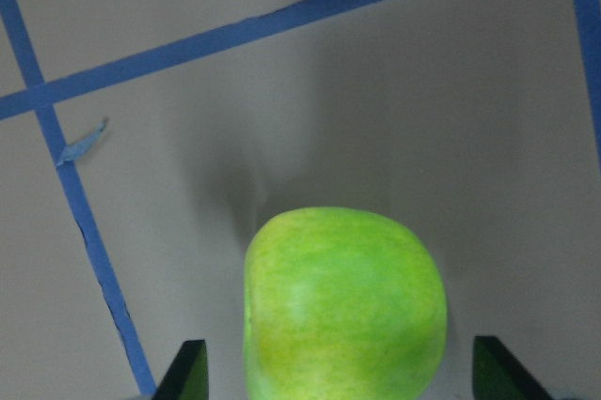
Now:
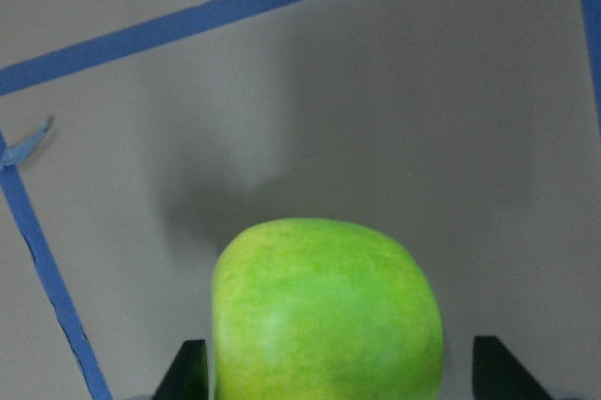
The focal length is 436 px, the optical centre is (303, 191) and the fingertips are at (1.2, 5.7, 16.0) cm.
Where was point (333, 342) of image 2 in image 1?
[351, 306]
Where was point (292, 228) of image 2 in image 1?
[316, 214]
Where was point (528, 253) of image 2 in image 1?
[526, 241]
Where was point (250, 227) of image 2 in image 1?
[280, 214]
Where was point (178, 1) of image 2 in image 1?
[219, 19]
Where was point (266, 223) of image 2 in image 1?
[294, 210]
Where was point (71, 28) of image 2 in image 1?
[126, 42]
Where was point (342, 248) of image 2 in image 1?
[359, 230]
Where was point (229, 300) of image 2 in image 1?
[263, 272]
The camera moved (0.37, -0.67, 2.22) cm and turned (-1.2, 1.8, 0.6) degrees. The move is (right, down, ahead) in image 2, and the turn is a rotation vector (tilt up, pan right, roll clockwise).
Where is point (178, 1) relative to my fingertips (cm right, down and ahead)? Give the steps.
Match in image 1: (219, 19)
Lens distortion: small
With the camera's turn undone = (219, 19) rotated by (1.2, -1.8, -0.6) degrees = (202, 8)
Shift in x = 202 - 178 = 24 px
Pixels from centre = 202 - 303 = -101 px
Depth = (focal length × move right - pixels from centre × move ahead) / shift = (436 × 0.37 - (-101) × 2.22) / 24 = (161.32 - (-224.22)) / 24 = 385.54 / 24 = 16.1 cm
Right of the camera = (x - centre x) × depth / focal length = (178 - 303) × 16.1 / 436 = -4.6 cm
Down from the camera = (y - centre y) × depth / focal length = (1 - 191) × 16.1 / 436 = -7.0 cm
From the fingertips = (right, down, depth) - fingertips = (-4.6, -7.0, 16.1) - (1.2, 5.7, 16.0) = (-5.8, -12.7, 0.1) cm
Would closing now pinch that exact spot? no
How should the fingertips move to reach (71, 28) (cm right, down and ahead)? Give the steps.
Match in image 1: (126, 42)
Lens distortion: small
With the camera's turn undone = (126, 42) rotated by (1.2, -1.8, -0.6) degrees = (107, 32)
Shift in x = 107 - 71 = 36 px
Pixels from centre = 107 - 303 = -196 px
Depth = (focal length × move right - pixels from centre × move ahead) / shift = (436 × 0.37 - (-196) × 2.22) / 36 = (161.32 - (-435.12)) / 36 = 596.44 / 36 = 16.6 cm
Right of the camera = (x - centre x) × depth / focal length = (71 - 303) × 16.6 / 436 = -8.8 cm
Down from the camera = (y - centre y) × depth / focal length = (28 - 191) × 16.6 / 436 = -6.2 cm
From the fingertips = (right, down, depth) - fingertips = (-8.8, -6.2, 16.6) - (1.2, 5.7, 16.0) = (-10.0, -11.9, 0.6) cm
Would closing now pinch that exact spot? no
